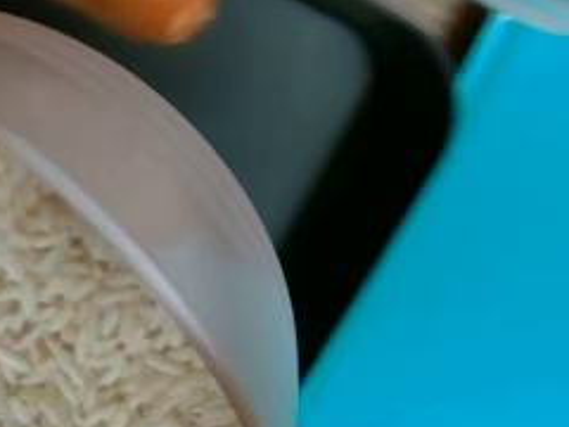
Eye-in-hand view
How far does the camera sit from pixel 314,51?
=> 8.3 in
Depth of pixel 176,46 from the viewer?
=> 8.0 in
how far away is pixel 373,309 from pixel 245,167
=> 2.6 in
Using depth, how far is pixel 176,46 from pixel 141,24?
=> 1.2 in
